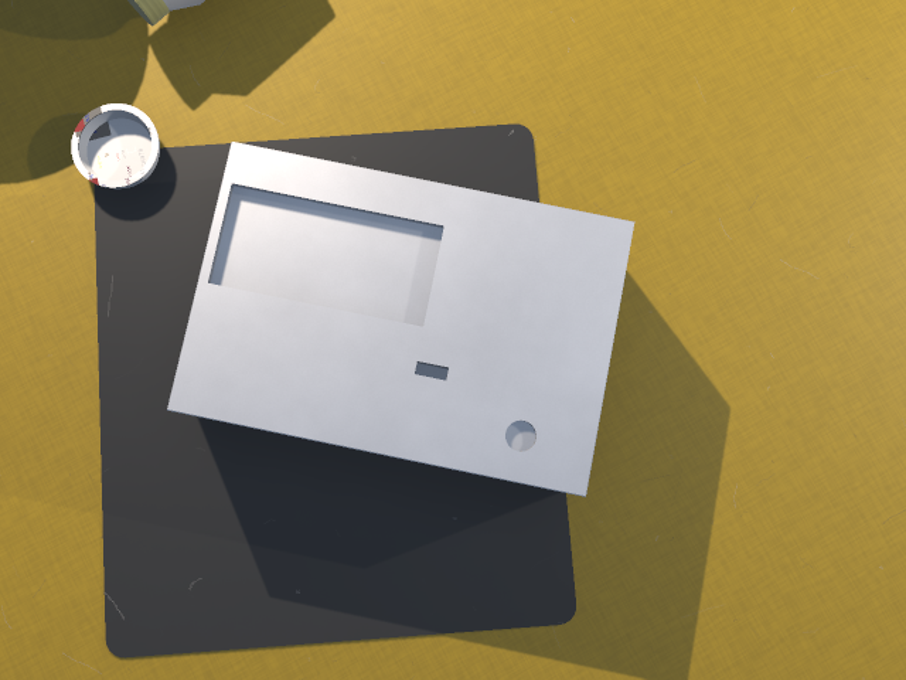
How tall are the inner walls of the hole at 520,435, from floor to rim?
roughly 0.3 centimeters
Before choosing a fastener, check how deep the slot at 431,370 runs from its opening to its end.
roughly 1.1 centimeters
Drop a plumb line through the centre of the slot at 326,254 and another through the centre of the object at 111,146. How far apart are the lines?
roughly 15.1 centimeters
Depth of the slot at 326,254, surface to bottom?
roughly 0.5 centimeters
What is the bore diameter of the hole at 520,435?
roughly 1.6 centimeters
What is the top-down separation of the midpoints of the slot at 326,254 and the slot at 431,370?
roughly 8.2 centimeters
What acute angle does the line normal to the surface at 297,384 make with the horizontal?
roughly 90°
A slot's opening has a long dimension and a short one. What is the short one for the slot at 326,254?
roughly 5.5 centimeters
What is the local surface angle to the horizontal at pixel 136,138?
roughly 0°
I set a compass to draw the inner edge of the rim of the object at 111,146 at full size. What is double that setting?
roughly 4.3 centimeters
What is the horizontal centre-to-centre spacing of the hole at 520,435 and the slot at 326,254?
roughly 13.8 centimeters
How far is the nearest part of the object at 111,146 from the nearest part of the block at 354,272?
roughly 5.5 centimeters
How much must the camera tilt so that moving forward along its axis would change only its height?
roughly 7°
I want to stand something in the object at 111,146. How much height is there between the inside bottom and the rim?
roughly 0.9 centimeters
